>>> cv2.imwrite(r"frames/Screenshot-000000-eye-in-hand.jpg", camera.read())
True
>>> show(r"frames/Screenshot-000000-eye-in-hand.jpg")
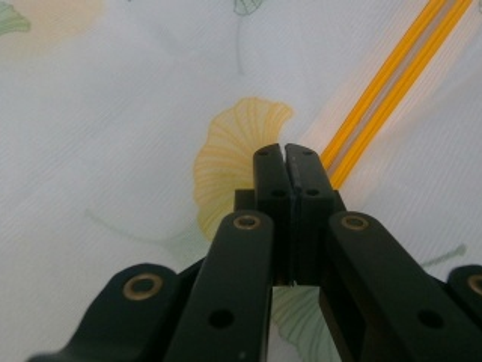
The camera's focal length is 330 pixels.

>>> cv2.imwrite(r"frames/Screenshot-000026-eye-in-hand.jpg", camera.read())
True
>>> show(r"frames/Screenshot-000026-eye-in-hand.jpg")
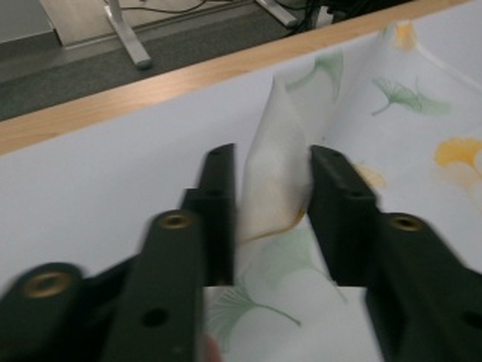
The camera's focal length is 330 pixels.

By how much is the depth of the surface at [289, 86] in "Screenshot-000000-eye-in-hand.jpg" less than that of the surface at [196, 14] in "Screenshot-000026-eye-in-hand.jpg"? 160.5 centimeters
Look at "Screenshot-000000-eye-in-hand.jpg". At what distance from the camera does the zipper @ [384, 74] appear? roughly 11.8 centimeters
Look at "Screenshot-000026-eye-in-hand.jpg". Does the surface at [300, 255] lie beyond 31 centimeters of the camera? no
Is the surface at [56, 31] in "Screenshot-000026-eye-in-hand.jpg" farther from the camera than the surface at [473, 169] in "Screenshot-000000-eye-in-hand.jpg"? yes
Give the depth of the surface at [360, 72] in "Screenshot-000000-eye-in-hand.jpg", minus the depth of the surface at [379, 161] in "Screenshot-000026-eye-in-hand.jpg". -15.0 centimeters
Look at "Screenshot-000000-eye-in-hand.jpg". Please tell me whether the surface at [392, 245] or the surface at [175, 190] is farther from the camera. the surface at [175, 190]
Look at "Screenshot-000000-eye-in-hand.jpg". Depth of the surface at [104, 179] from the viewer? roughly 11.2 centimeters
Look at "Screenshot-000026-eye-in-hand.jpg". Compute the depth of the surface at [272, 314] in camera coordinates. roughly 19.5 centimeters
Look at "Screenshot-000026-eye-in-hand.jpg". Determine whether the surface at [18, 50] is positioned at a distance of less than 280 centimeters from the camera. yes
